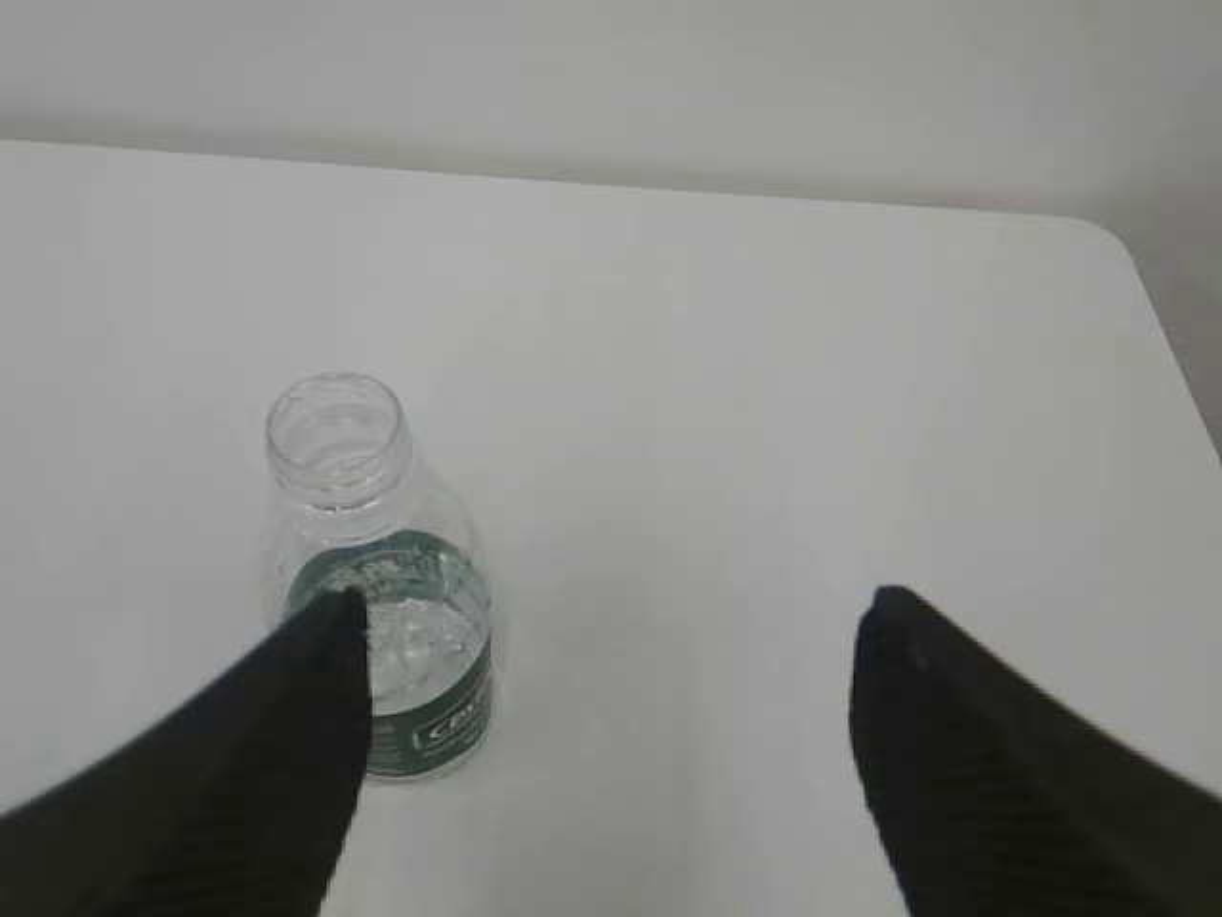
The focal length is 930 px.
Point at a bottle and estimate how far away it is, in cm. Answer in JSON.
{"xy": [367, 520], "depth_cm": 21.7}
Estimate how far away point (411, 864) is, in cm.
30.7
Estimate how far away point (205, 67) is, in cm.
48.8
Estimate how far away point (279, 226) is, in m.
0.482
